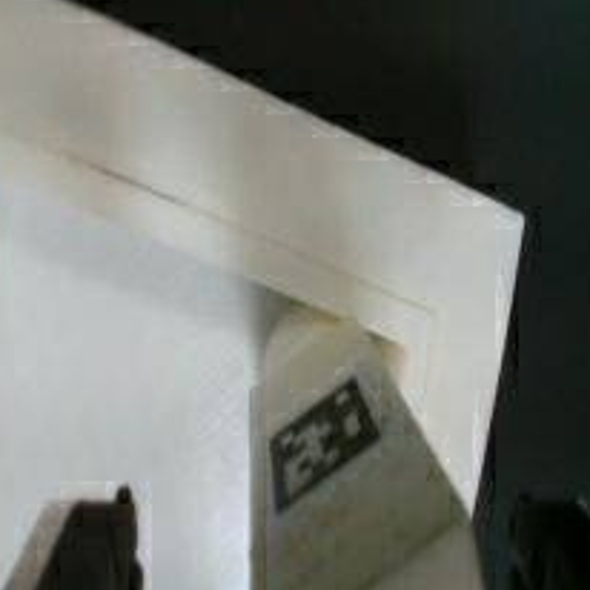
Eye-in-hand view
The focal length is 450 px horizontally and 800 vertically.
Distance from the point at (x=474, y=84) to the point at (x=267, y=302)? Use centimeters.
7.6 centimeters

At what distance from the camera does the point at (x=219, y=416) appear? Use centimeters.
14.6 centimeters

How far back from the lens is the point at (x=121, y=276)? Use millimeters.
138 millimeters

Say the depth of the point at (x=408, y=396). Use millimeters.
124 millimeters

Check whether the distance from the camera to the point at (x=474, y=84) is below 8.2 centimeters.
no

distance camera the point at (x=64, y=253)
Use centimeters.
13.5 centimeters

